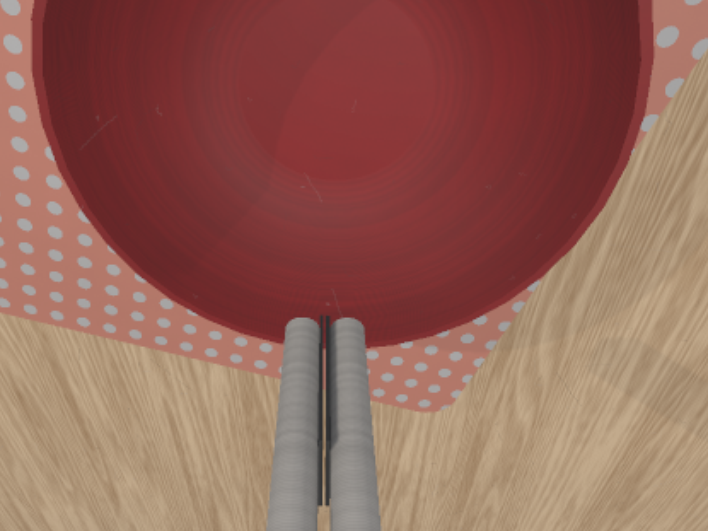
Query: What is the distance between the camera and the bowl at [342, 120]? Measure in m. Format: JSON
Result: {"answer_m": 0.188}
Query: What is the distance between the camera and the spot at pixel [96, 127]? Measure in m. Format: JSON
Result: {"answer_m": 0.157}
Query: What is the distance between the camera and the spot at pixel [268, 443]? Measure in m. Format: JSON
Result: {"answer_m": 0.318}
Query: What is the distance between the camera and the spot at pixel [314, 67]? Measure in m. Format: JSON
Result: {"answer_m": 0.176}
Query: What is the distance between the camera and the spot at pixel [272, 169]? Measure in m. Format: JSON
Result: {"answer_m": 0.199}
